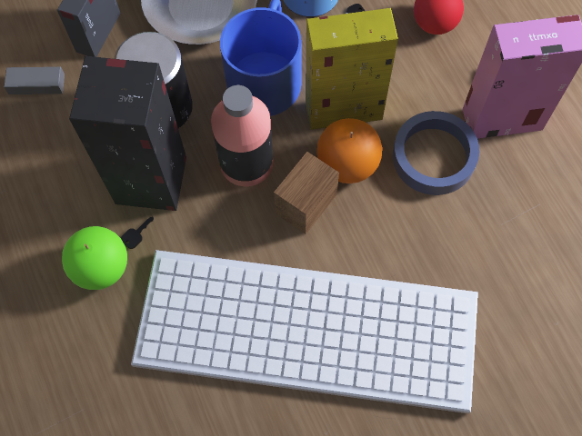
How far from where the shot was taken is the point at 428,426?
849mm

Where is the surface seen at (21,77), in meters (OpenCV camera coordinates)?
(-0.326, -0.170, 0.989)

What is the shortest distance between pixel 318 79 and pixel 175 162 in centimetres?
18.2

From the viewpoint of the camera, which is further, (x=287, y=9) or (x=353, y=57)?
(x=287, y=9)

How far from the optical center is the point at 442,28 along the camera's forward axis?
0.99 m

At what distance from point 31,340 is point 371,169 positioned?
0.42 meters

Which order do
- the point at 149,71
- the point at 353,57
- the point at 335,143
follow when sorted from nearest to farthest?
the point at 149,71 → the point at 353,57 → the point at 335,143

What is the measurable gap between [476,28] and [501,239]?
28.4cm

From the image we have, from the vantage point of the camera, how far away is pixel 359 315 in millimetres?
879

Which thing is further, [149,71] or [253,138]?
[253,138]

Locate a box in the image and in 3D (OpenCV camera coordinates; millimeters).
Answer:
(523, 75), at (241, -147, 847)

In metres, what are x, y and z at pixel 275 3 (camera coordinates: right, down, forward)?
(-0.019, -0.251, 0.953)

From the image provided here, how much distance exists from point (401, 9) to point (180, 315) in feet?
1.58

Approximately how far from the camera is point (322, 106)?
0.93m

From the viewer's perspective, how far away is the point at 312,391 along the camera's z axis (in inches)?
33.74

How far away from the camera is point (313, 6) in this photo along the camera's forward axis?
3.332ft

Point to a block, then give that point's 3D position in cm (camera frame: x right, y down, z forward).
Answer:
[306,193], at (1.6, -2.7, 88.2)

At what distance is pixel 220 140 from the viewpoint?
2.826 feet

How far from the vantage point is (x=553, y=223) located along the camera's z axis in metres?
0.93
